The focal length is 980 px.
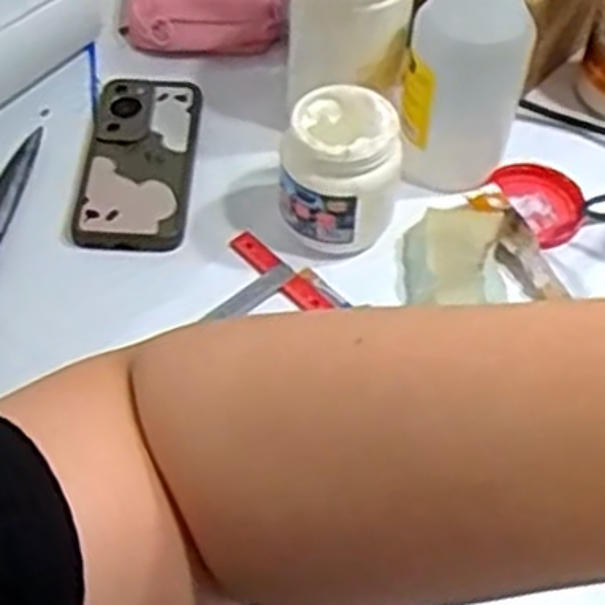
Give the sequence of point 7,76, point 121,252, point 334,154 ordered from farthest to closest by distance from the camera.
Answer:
point 7,76
point 121,252
point 334,154

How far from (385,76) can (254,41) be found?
0.139 metres

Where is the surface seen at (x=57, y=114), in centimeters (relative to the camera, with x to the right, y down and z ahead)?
(-19.0, -14.6, 74.7)

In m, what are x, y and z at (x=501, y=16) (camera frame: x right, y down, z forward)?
(0.123, -0.178, 0.614)

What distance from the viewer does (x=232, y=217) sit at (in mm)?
690

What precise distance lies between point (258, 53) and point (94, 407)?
0.511 metres

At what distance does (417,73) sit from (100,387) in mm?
378

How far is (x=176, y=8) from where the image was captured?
2.602ft

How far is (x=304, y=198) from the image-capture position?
24.87 inches

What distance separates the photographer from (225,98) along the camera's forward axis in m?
0.775

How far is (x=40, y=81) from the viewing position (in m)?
0.760

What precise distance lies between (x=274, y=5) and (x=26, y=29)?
0.658 feet

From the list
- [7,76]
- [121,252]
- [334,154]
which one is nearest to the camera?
[334,154]

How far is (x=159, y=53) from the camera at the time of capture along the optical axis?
2.629 ft

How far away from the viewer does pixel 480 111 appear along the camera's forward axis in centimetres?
66.9

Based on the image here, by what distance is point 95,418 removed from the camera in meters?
0.344

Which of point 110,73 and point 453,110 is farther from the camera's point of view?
point 110,73

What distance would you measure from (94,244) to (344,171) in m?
0.185

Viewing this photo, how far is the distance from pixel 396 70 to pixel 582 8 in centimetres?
16.0

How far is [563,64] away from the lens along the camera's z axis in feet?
2.643

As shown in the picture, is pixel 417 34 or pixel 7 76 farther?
pixel 7 76

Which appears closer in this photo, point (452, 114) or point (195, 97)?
point (452, 114)

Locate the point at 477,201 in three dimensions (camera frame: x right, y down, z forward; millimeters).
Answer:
(119, -70, 685)
